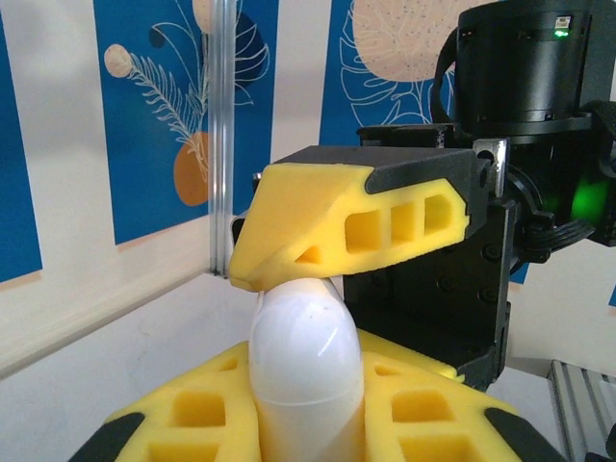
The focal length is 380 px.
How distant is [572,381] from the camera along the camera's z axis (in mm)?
607

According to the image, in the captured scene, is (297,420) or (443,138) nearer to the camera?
(297,420)

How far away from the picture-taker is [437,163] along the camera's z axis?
0.094 meters

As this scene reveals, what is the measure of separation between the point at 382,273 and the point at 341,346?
9.8 cm

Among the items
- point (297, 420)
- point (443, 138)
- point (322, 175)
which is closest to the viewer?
point (297, 420)

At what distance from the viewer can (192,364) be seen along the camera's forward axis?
57.8 centimetres

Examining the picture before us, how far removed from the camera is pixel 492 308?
0.426 feet

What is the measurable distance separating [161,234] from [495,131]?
70.7 centimetres

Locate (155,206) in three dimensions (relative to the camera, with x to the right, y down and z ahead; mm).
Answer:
(-298, -47, 733)

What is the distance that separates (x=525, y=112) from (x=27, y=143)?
1.942 feet

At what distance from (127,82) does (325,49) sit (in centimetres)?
35.6

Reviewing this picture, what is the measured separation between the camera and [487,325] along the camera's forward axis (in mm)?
133

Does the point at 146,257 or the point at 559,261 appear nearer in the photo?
the point at 559,261

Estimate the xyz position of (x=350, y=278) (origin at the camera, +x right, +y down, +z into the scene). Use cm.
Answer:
(1.9, 2.2, 17.1)

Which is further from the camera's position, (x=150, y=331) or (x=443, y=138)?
(x=150, y=331)

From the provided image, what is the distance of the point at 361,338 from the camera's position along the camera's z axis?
0.143 metres

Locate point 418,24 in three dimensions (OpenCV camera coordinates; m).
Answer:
(0.184, -0.346, 0.631)

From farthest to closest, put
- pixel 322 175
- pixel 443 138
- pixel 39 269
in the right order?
pixel 39 269 → pixel 443 138 → pixel 322 175

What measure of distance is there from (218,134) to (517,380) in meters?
0.736

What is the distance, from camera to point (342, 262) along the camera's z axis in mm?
87

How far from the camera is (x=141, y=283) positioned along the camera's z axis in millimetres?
742

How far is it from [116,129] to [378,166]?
653 millimetres

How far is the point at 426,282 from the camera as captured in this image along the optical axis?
5.77 inches
